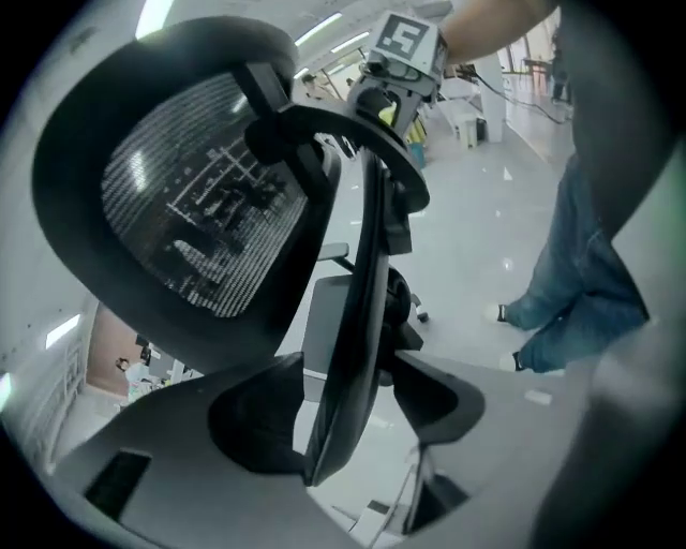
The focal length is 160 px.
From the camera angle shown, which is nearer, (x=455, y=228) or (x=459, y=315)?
(x=459, y=315)

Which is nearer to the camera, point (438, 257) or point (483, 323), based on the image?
point (483, 323)

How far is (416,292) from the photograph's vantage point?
1.039 m

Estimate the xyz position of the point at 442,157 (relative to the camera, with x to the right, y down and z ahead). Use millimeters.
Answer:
(1173, -1422, 1532)

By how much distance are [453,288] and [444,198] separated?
2.872 ft

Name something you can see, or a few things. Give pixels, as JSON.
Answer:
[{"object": "curved frame bar", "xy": [360, 322]}]

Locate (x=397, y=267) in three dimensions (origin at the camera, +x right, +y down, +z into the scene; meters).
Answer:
(0.395, -0.052, 1.196)

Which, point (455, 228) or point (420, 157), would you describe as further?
point (420, 157)

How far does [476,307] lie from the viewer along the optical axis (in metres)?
0.802

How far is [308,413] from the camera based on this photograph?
3.040 feet

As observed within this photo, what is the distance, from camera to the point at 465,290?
87.7 cm

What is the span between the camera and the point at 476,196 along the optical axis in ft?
3.602

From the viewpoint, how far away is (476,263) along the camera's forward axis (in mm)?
906

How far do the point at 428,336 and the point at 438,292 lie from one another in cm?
29.1

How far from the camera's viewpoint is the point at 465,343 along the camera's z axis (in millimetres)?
750

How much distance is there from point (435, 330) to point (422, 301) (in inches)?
7.97

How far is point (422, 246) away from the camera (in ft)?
3.823

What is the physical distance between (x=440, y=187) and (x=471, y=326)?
1.304 m
